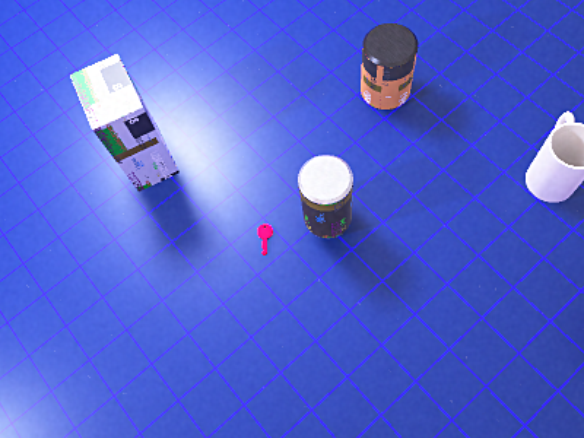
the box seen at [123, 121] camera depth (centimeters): 69.7
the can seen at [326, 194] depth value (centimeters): 68.3
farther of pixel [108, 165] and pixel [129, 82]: pixel [108, 165]
